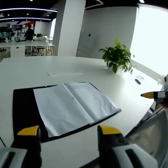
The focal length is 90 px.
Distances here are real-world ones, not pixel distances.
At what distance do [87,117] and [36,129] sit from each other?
29.5 centimetres

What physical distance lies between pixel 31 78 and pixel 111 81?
0.64m

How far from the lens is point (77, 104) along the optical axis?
1.352ft

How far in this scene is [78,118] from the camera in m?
0.35

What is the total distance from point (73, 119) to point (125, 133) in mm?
233

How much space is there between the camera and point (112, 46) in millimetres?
2729

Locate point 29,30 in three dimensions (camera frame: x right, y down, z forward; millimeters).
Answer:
(-2468, -2566, 3337)

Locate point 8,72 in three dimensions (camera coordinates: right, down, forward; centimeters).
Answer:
(-55.6, -8.5, 52.2)

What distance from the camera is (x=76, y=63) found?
41.49 inches

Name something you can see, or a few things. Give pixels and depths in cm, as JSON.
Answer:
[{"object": "potted plant", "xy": [117, 56], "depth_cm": 92.1}]

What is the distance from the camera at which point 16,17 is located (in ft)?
12.61

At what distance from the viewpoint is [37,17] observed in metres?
4.83

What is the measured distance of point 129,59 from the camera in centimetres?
95.9

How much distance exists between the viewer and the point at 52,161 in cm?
17.9

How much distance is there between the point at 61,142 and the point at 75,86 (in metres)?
0.35

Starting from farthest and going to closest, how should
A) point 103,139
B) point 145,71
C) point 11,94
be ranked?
point 145,71
point 11,94
point 103,139

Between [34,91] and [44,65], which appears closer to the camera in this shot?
[34,91]

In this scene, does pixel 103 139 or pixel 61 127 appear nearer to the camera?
pixel 103 139
